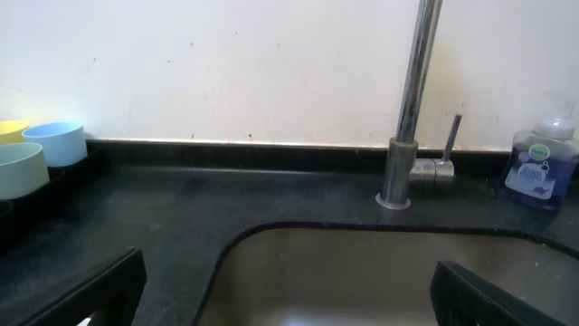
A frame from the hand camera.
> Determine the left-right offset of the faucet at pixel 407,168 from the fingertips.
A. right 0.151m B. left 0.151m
A.
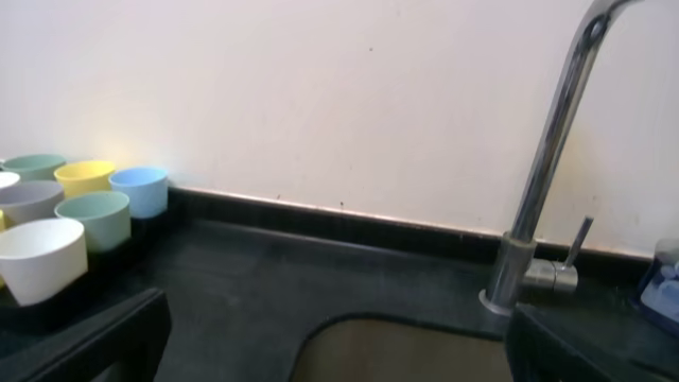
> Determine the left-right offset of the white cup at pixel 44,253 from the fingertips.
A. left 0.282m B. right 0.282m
A.
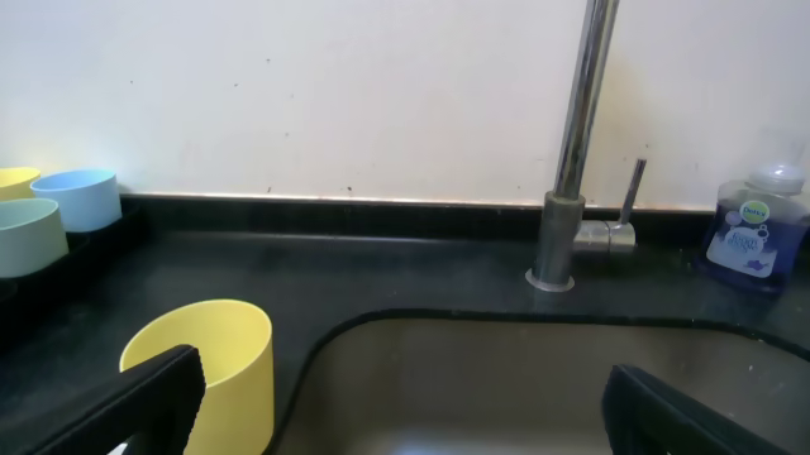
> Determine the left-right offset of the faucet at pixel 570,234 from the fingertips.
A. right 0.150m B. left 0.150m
A.
